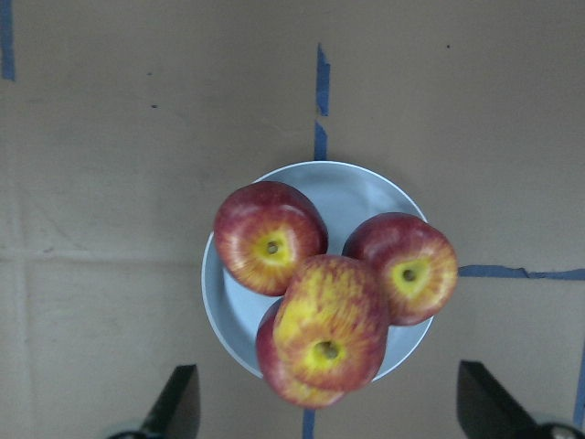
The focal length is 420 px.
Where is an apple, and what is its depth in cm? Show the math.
Position in the image: (269, 228)
Endpoints: (229, 271), (304, 196)
Apparent span = √((304 - 229)² + (271 - 196)²) = 106 px
True span ≈ 6.8 cm
Distance = focal length × true span / apparent span = 420 × 6.8 / 106 = 26.9 cm
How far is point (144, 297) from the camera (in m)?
0.339
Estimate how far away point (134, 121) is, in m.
0.319
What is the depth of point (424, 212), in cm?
33.6
